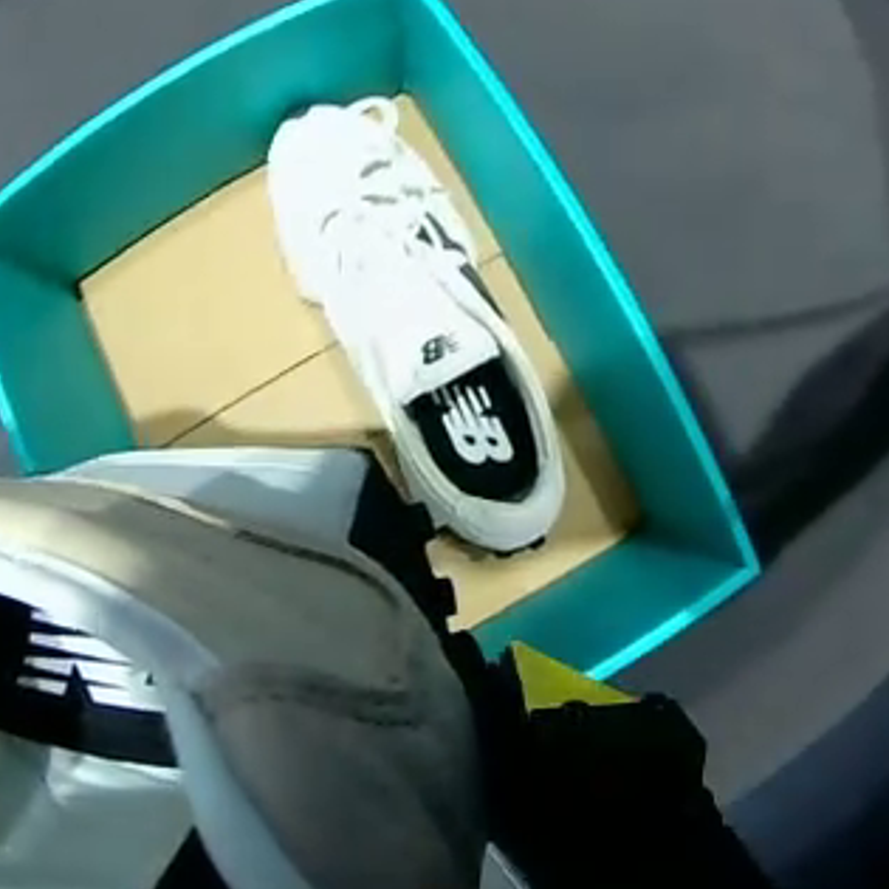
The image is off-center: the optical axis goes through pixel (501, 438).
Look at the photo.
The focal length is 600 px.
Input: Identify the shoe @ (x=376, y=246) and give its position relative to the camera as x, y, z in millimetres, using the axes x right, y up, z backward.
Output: -56, 95, -297
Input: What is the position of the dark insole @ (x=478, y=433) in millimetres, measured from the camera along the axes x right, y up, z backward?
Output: -4, -2, -339
